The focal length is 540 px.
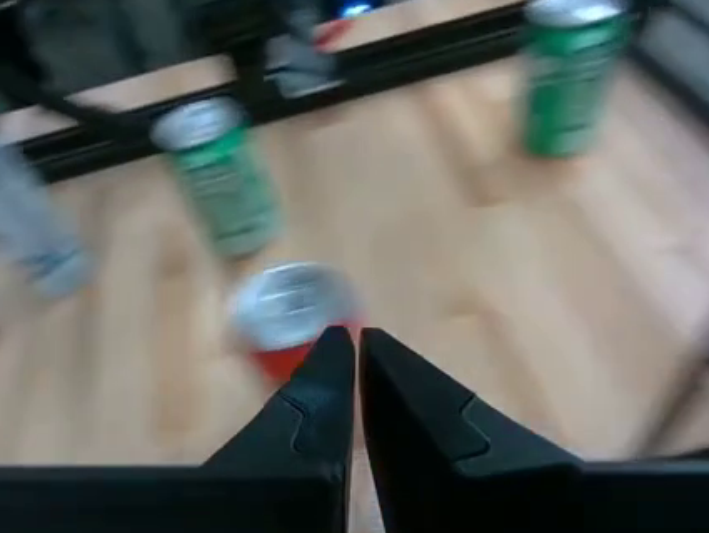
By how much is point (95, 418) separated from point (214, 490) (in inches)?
16.00

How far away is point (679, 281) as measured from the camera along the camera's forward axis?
0.390 meters

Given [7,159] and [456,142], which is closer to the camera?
[7,159]

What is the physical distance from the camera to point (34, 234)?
41.7cm

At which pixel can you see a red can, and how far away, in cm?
[289,316], 26.8 cm

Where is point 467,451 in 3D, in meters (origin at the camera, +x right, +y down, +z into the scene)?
(0.013, 0.021, 0.062)

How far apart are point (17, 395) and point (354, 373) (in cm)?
42.7

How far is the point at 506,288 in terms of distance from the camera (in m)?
0.408

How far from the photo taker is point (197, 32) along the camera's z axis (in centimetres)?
49.8

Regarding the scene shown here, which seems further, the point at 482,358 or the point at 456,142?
the point at 456,142

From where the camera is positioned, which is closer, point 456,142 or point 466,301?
point 466,301

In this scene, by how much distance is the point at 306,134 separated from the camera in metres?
0.572

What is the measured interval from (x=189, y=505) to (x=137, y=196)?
1.852ft

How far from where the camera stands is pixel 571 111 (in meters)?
0.444

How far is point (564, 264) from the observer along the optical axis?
414 mm

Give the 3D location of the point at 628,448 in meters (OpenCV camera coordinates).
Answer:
(0.157, 0.105, 0.324)

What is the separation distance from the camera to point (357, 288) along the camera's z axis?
428 millimetres

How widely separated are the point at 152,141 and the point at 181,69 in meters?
0.175
